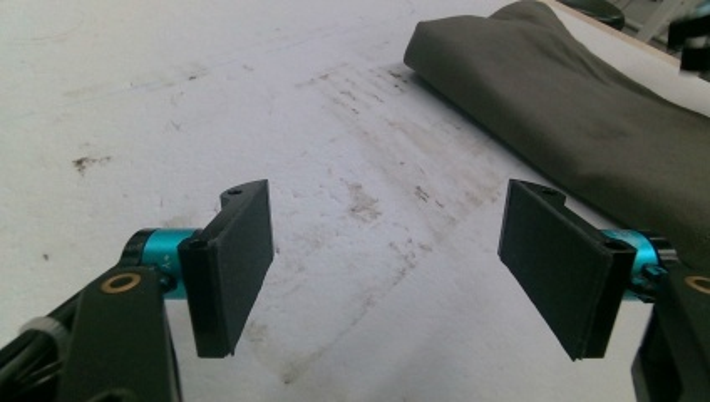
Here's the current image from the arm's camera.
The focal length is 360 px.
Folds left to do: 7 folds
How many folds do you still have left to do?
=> 7 folds
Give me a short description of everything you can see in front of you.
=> I see a white work surface with brownish smudges and dark scuff marks on it. My two black gripper jaws, with bright blue-green fittings behind them, are open on either side of the view. A piece of dark grey-green fabric lies toward the upper right, near the far edge of the surface.
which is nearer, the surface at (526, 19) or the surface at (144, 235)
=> The surface at (144, 235).
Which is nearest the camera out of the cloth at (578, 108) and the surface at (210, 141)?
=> The surface at (210, 141).
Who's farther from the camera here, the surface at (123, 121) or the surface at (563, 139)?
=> The surface at (563, 139).
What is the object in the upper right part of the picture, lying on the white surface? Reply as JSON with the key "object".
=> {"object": "dark grey-green folded fabric"}
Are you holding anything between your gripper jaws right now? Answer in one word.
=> No
